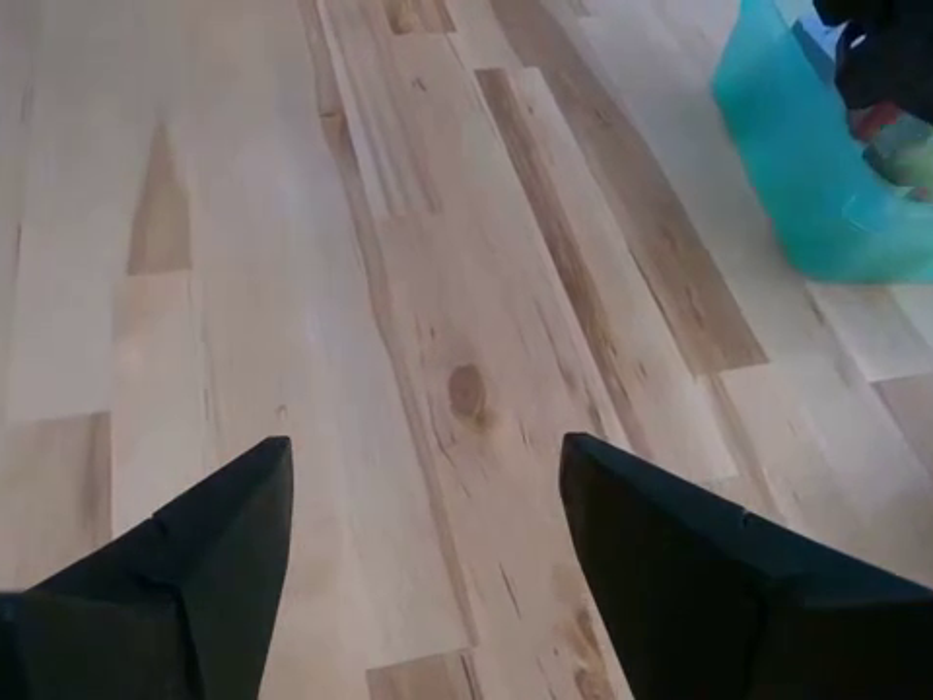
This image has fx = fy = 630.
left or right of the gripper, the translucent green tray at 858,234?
Right.
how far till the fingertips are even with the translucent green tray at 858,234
21.1 centimeters.
